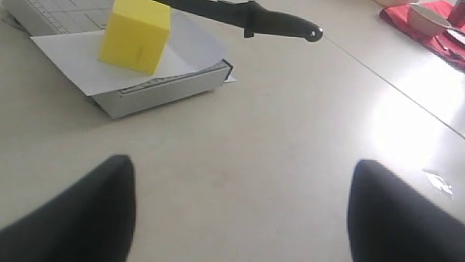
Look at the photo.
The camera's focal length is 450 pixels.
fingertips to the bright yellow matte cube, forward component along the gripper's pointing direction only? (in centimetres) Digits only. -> 35.6
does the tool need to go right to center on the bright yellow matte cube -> No.
